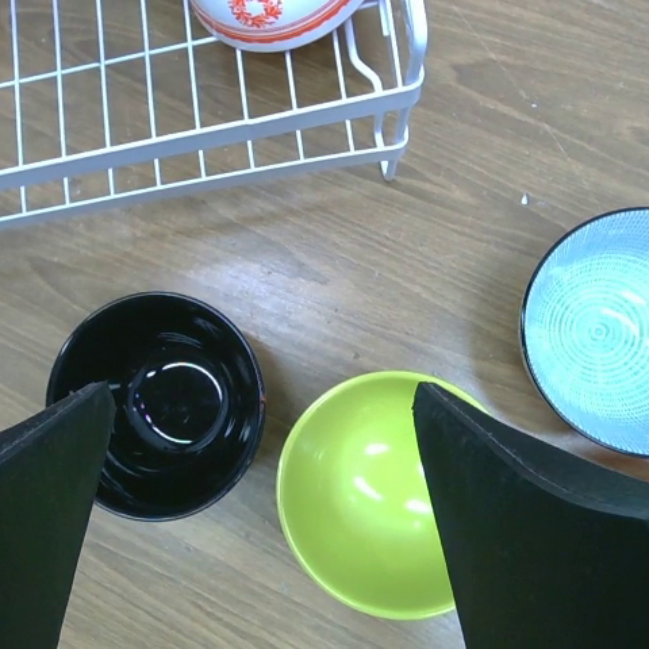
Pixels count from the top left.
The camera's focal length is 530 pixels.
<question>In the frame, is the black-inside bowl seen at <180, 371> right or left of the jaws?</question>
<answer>left</answer>
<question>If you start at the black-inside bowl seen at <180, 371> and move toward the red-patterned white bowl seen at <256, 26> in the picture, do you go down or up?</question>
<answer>up</answer>
